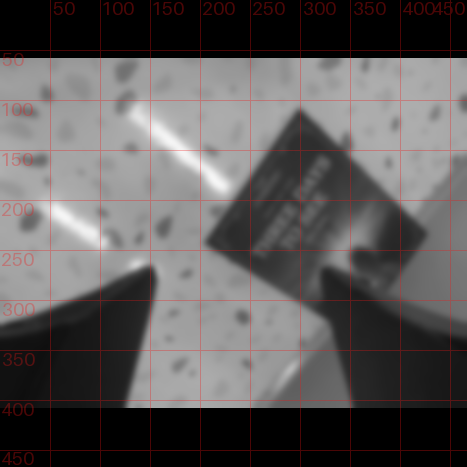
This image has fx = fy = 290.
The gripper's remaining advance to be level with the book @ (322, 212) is 11.8cm.
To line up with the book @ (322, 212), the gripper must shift right.
